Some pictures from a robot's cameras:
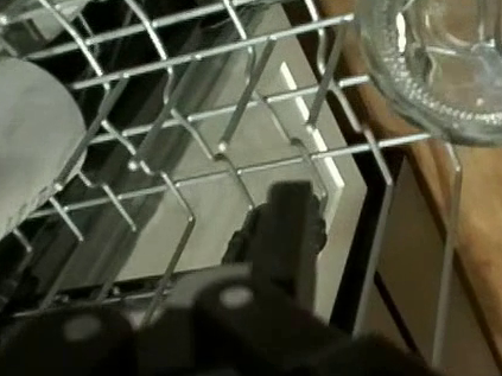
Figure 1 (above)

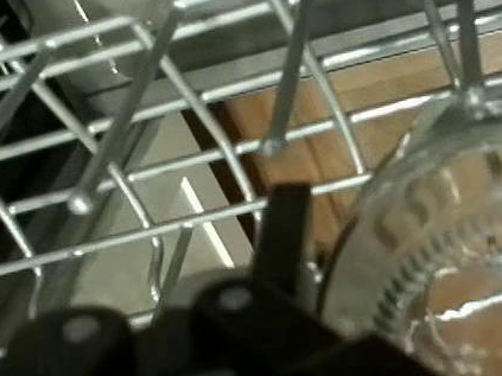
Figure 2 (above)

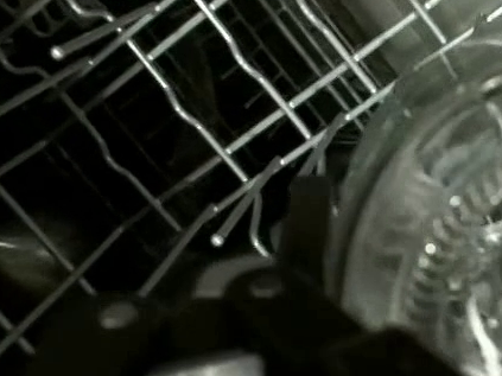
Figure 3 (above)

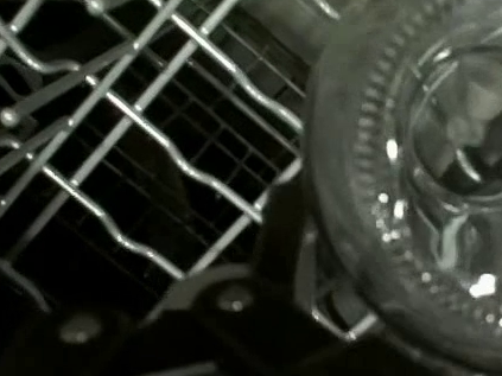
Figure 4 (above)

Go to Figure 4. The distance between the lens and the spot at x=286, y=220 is 5.5 inches.
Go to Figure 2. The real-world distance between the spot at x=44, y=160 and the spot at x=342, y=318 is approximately 8.6 inches.
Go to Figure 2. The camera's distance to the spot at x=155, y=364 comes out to 4.6 inches.
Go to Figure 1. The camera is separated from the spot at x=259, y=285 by 4.8 inches.
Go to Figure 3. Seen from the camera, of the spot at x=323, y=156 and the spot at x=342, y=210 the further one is the spot at x=323, y=156.
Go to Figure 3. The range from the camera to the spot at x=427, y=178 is 5.4 inches.
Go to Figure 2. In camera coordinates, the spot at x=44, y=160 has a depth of 13.5 inches.
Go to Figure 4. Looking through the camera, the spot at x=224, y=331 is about 4.4 inches away.
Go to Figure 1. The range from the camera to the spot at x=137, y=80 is 21.2 inches.
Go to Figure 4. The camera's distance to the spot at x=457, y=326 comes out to 5.4 inches.
